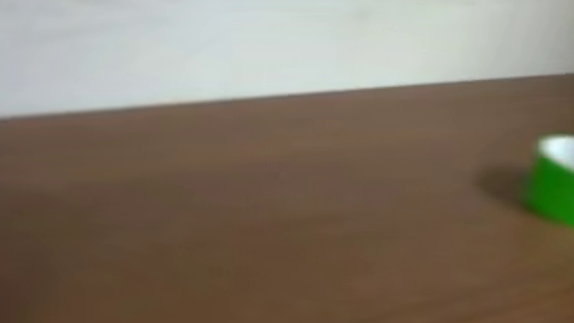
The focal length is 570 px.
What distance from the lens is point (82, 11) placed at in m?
0.566

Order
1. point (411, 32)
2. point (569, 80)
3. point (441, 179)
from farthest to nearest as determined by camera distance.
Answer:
point (569, 80)
point (411, 32)
point (441, 179)

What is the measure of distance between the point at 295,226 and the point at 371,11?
0.345 meters

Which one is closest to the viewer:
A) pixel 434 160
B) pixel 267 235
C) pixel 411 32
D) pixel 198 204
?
pixel 267 235

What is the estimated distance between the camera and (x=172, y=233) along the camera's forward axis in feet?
1.407

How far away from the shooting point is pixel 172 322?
34.8 centimetres

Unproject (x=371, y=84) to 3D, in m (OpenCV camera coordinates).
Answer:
(0.111, -0.100, 0.725)

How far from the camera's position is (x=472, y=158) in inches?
21.99

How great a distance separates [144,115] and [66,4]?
0.128m

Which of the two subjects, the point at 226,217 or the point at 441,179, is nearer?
the point at 226,217

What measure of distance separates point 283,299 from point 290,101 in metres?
0.337

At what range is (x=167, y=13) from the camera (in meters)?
0.595

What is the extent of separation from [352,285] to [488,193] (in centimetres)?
18.7

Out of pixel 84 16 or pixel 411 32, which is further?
pixel 411 32

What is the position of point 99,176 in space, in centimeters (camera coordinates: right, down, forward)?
(-15.7, 1.3, 49.6)

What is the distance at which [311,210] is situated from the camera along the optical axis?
46.2 centimetres

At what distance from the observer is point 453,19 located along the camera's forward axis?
2.382 ft

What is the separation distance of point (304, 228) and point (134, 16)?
0.971 feet

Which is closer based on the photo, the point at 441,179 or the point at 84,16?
the point at 441,179

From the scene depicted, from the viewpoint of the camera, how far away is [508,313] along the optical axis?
0.361 meters

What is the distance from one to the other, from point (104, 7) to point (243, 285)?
13.23 inches

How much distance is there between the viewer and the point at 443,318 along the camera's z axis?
355mm

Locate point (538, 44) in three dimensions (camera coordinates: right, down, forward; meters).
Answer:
(0.372, -0.173, 0.800)
